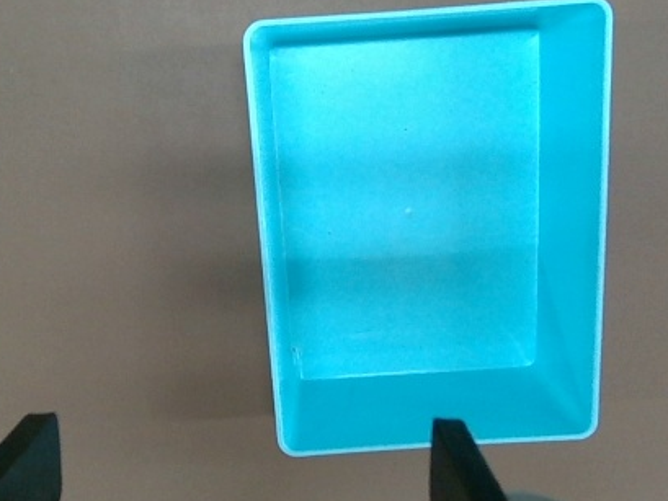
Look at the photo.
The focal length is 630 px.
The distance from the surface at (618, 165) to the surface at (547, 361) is 17.7 cm.
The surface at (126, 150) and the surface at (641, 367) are 49.6 cm apart.
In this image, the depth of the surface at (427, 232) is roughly 55.0 cm.
